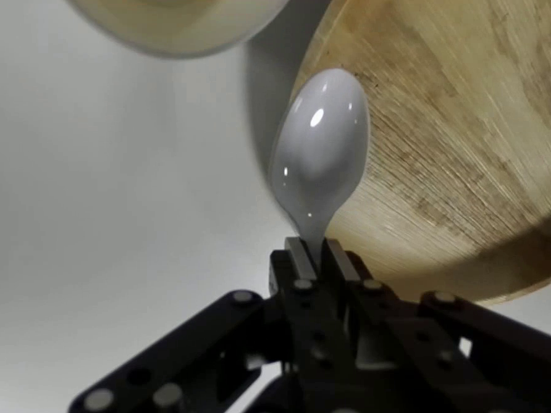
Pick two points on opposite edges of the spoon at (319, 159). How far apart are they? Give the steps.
Actual size ≈ 3.8 cm
Edge pixels: (278, 137), (360, 181)
Apparent size = √((360 - 278)² + (181 - 137)²) = 93 px
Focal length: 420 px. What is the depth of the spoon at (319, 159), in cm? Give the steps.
Distance from the camera = focal length · actual size / apparent size = 420 · 3.8 / 93 = 17.2 cm
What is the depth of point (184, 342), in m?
0.100
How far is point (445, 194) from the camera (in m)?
0.269
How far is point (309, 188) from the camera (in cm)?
17.0
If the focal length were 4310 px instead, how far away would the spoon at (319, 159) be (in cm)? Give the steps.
Distance from the camera = focal length · actual size / apparent size = 4310 · 3.8 / 93 = 176.1 cm
